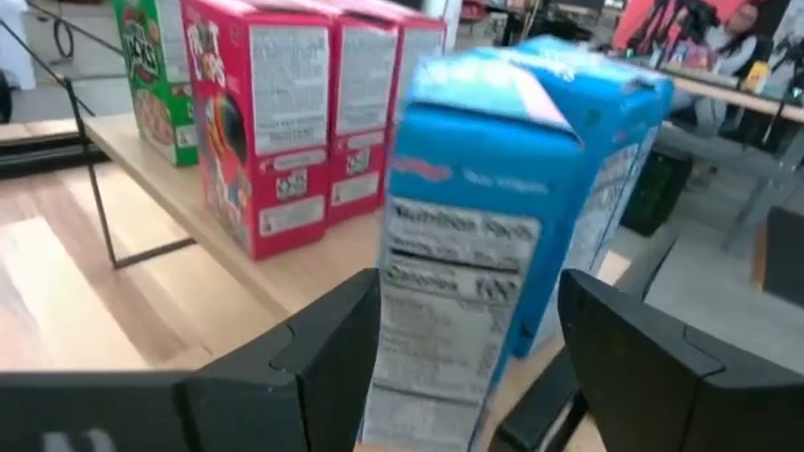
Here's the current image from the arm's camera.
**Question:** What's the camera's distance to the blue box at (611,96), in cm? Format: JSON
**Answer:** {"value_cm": 14.8}

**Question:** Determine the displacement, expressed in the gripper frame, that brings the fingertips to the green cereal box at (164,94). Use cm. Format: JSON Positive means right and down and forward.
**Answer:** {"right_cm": -18.7, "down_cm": -3.2, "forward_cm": 19.4}

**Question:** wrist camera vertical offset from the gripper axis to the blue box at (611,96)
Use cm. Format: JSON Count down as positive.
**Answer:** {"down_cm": -4.2}

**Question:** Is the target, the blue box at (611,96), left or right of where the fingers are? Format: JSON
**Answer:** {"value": "right"}

